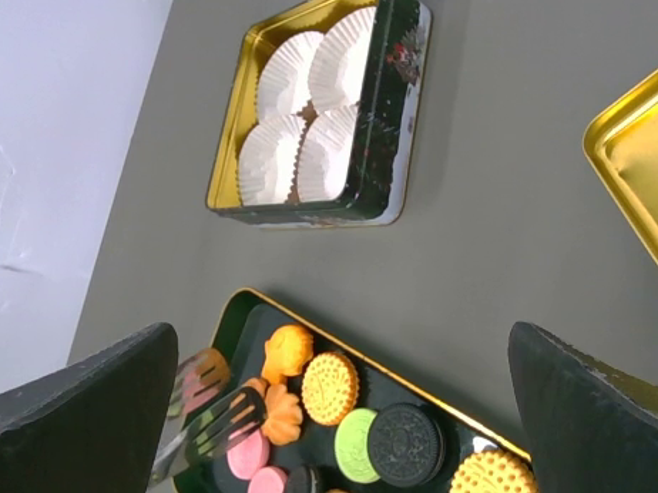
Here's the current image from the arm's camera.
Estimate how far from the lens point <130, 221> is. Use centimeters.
72.1 cm

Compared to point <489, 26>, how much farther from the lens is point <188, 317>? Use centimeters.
19.0 cm

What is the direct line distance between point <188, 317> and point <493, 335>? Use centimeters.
33.8 cm

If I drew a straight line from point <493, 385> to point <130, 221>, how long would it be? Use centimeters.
55.1 cm

